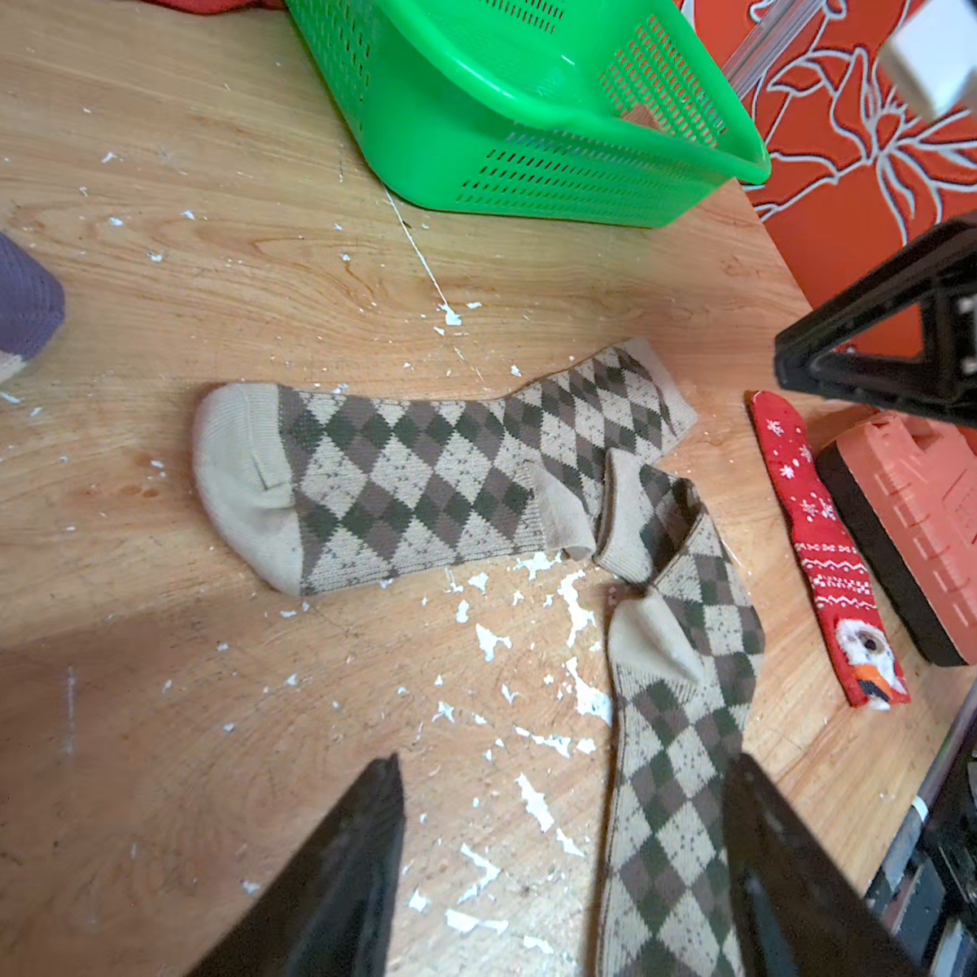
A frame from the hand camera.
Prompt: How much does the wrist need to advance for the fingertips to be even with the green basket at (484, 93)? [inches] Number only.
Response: 8.3

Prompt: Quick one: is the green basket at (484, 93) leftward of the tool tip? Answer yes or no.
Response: yes

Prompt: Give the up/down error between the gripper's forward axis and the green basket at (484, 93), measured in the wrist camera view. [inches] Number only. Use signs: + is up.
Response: 4.6

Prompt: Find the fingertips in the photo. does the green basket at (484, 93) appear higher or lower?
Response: higher

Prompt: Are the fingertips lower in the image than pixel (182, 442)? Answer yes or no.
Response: yes

